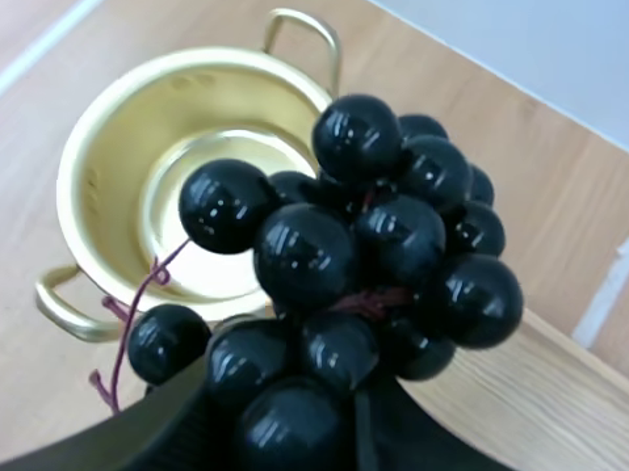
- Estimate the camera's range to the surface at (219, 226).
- 0.108 m
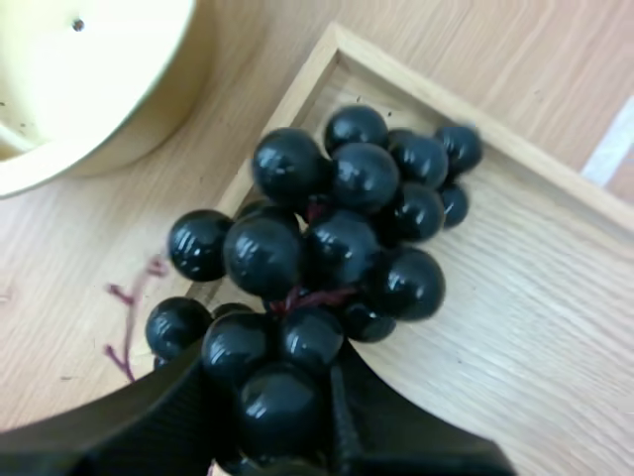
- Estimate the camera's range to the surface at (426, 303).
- 0.101 m
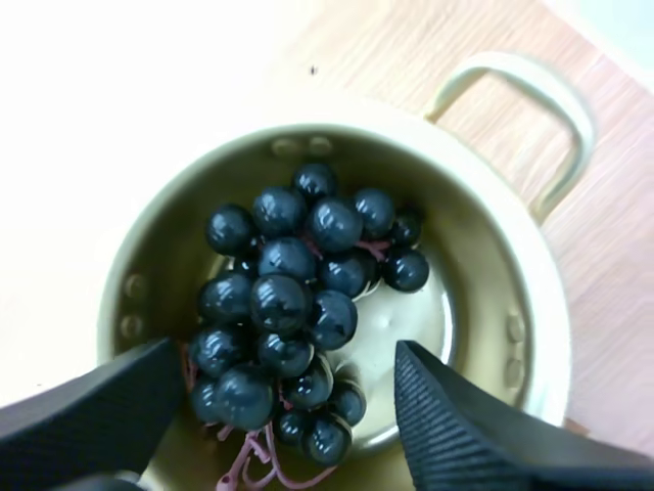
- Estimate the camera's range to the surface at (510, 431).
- 0.065 m
